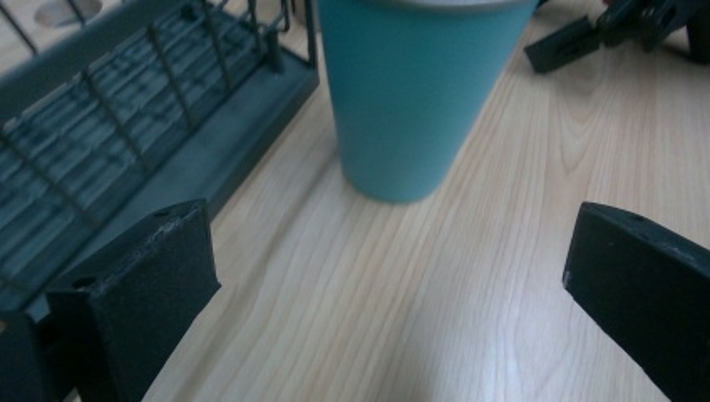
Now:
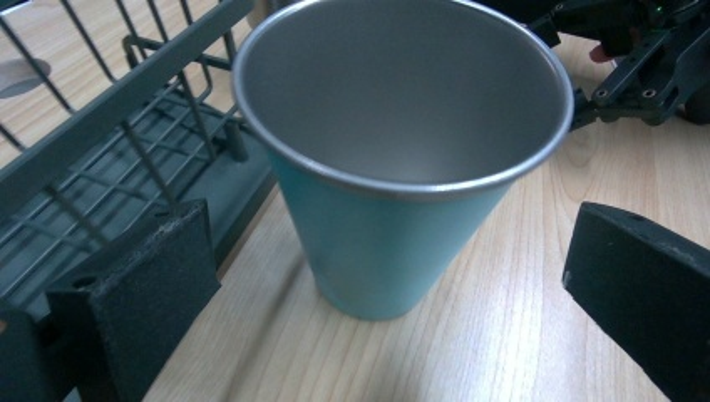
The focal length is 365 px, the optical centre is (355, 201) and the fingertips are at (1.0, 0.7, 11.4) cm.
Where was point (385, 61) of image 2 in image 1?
out of view
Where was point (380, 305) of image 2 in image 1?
[402, 188]
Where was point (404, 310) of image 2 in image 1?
[422, 194]
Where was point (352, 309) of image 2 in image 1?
[376, 190]
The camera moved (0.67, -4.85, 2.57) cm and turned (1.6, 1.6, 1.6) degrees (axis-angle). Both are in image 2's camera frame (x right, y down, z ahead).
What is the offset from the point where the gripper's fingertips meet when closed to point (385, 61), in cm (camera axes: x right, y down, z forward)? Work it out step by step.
In image 1: out of view, so can't triangulate
Estimated depth ≈ 13.1 cm
Right of the camera = (x - centre x) · depth / focal length = (385 - 355) · 13.1 / 365 = 1.1 cm
Down from the camera = (y - centre y) · depth / focal length = (61 - 201) · 13.1 / 365 = -5.0 cm
Offset = (right, down, depth) - fingertips = (1.1, -5.0, 13.1) - (1.0, 0.7, 11.4) = (0.1, -5.7, 1.7) cm
If I closed now, would that point be between the fingertips? no
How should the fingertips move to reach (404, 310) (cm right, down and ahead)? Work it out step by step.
In image 1: (422, 194)
Lens distortion: small
Corrected for the turn = (422, 194) rotated by (-1.6, -1.6, -1.6) degrees = (411, 202)
Disparity in y = 202 - 310 = -108 px
Pixels from centre = 202 - 201 = 1 px
Depth = (focal length · move down - pixels from centre · move ahead) / disparity = (365 · (-4.85) - 1 · 2.57) / (-108) = (-1770.25 - 2.57) / (-108) = -1772.82 / (-108) = 16.4 cm
Right of the camera = (x - centre x) · depth / focal length = (404 - 355) · 16.4 / 365 = 2.2 cm
Down from the camera = (y - centre y) · depth / focal length = (310 - 201) · 16.4 / 365 = 4.9 cm
Offset = (right, down, depth) - fingertips = (2.2, 4.9, 16.4) - (1.0, 0.7, 11.4) = (1.2, 4.2, 5.0) cm
If I closed now, would that point be between the fingertips? no
